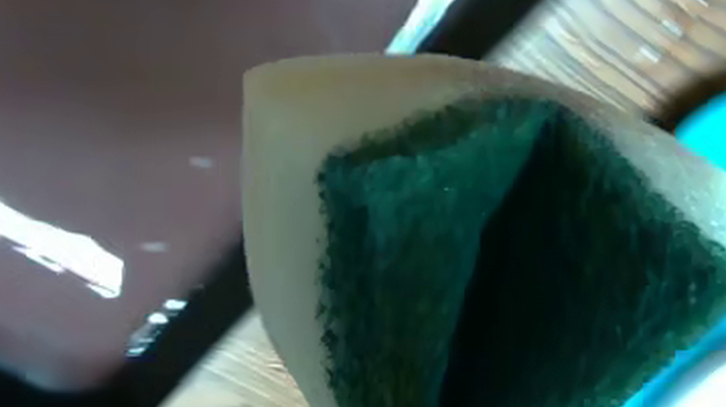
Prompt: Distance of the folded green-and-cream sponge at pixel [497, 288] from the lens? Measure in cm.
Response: 6.5 centimetres.

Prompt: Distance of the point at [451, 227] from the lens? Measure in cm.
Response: 6.1 centimetres.

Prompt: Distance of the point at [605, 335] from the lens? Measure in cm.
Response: 6.2 centimetres.

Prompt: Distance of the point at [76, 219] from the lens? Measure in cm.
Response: 23.9 centimetres.

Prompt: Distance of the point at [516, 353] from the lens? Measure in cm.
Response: 6.5 centimetres.

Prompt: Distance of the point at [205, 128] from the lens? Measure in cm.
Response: 23.0 centimetres.

